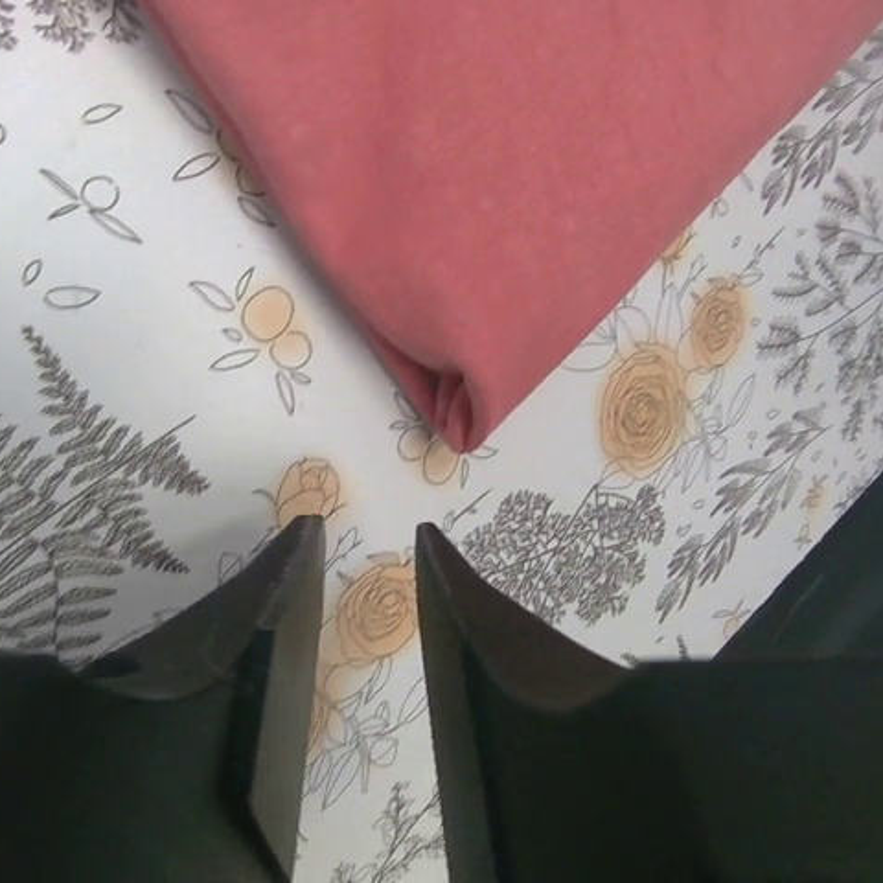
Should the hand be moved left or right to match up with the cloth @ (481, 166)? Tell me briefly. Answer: Measured against the claw, the cloth lies right.
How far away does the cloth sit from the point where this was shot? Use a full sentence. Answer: From the viewpoint of this photo, the cloth is 16.2 centimetres away.
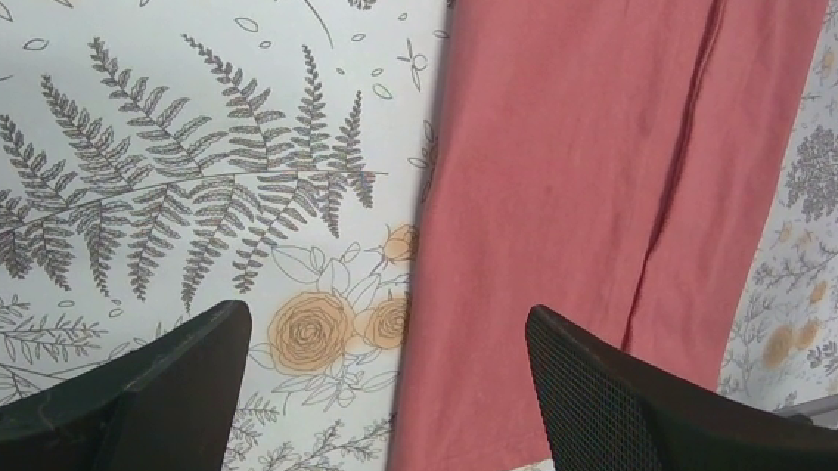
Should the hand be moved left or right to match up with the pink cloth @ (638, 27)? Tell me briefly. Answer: Measured against the claw, the pink cloth lies right.
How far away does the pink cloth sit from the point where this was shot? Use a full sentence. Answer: From the viewpoint of this photo, the pink cloth is 28.6 centimetres away.
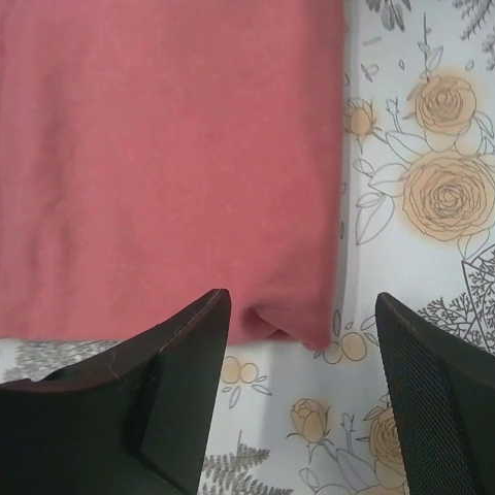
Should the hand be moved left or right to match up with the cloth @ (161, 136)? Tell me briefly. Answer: Measured against the claw, the cloth @ (161, 136) lies left.
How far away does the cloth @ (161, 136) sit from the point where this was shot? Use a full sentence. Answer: From the viewpoint of this photo, the cloth @ (161, 136) is 19.9 centimetres away.
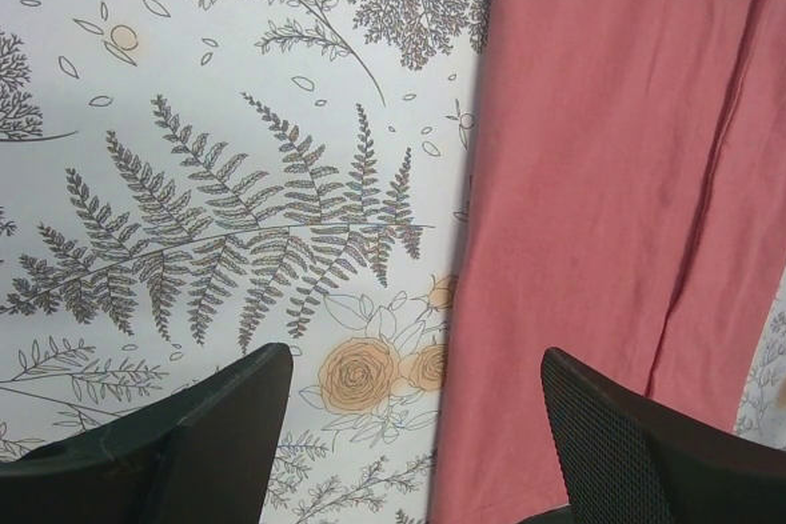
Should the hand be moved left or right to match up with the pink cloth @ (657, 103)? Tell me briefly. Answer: Measured against the claw, the pink cloth lies right.
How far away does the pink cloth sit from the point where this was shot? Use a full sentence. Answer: From the viewpoint of this photo, the pink cloth is 26.9 centimetres away.
